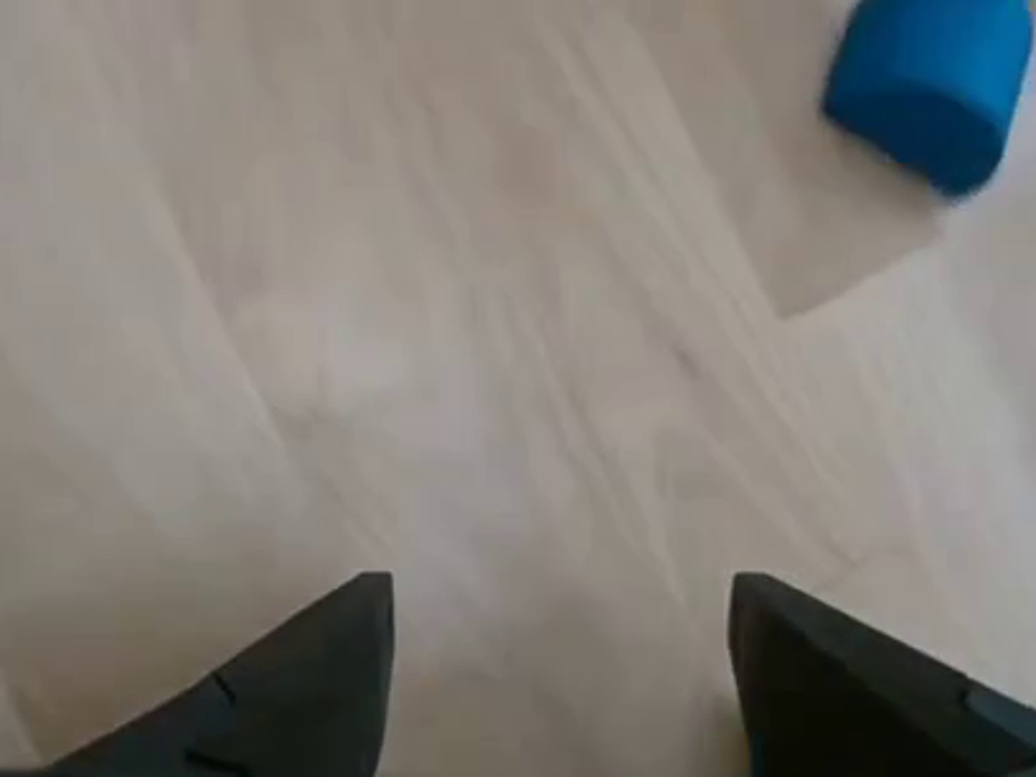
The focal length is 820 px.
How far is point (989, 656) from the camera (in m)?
0.156
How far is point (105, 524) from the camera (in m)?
0.114
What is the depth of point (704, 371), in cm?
14.8
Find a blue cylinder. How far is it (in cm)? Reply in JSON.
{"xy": [928, 72], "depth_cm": 15.3}
